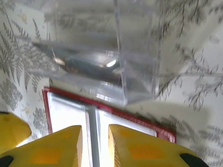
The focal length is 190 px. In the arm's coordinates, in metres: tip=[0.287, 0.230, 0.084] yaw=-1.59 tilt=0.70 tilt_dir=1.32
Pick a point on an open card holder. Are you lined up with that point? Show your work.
Open card holder: pixel (127, 121)
Going straight down, the gripper lands at: (155, 84)
Error right in the image ≈ -0.021 m
Error up in the image ≈ -0.038 m
Image right, in the arm's axes = (cos(yaw), sin(yaw)) = (cos(-1.59), sin(-1.59)) = (-0.019, -1.000)
Image up, in the arm's axes = (-sin(yaw), cos(yaw)) = (1.000, -0.019)
Move = error right · image right + error up · image up = -0.021 · (-0.019, -1.000) + (-0.038) · (1.000, -0.019) = (-0.038, 0.022) m
Target = tip + move = (0.287, 0.230) + (-0.038, 0.022) = (0.249, 0.252) m
Distance to move = √((-0.038)² + 0.022²) = 0.044 m
Lined up (within 0.02 m)? 0.044 ≥ 0.02, so no
